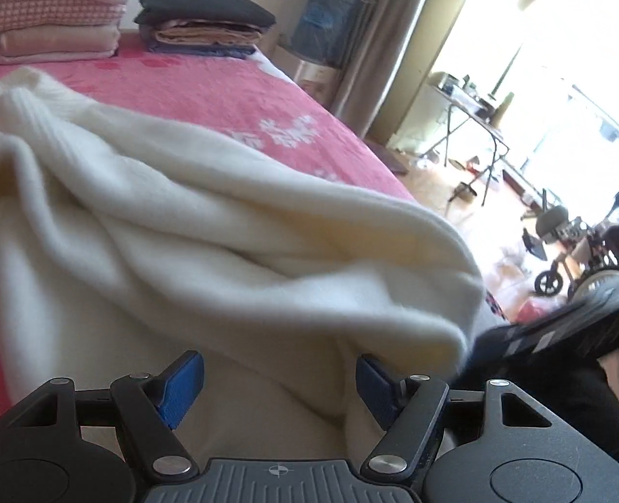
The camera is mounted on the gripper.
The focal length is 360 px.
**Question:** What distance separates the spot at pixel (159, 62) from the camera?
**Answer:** 0.552 meters

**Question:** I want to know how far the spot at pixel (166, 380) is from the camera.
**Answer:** 0.093 meters

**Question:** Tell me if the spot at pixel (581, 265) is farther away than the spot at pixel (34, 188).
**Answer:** Yes

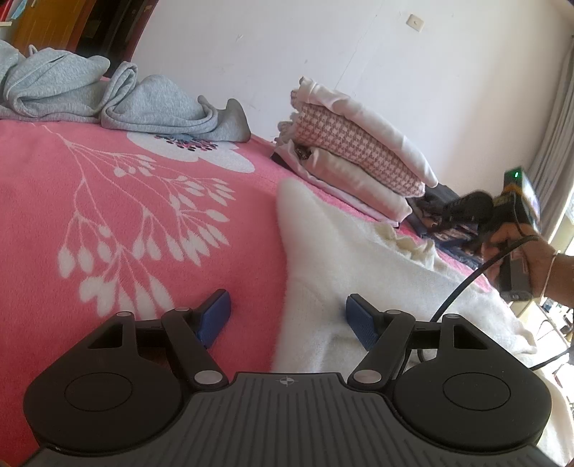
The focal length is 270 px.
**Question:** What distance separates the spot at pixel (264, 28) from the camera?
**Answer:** 1.085 meters

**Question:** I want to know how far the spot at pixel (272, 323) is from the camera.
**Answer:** 0.149 meters

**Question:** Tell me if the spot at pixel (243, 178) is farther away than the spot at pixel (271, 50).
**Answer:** No

